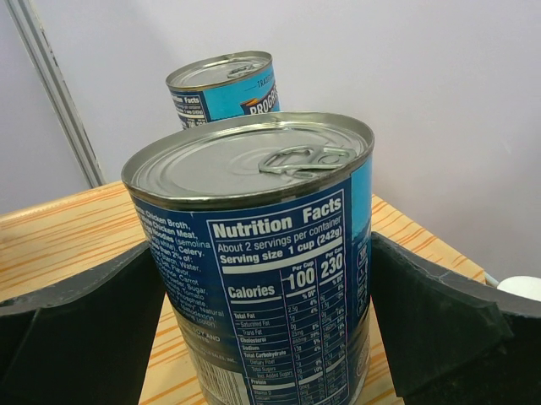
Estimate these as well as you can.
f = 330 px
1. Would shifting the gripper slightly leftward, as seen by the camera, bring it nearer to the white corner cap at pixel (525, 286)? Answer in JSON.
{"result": "no"}
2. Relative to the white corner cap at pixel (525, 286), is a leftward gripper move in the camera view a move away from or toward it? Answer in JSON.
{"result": "away from"}
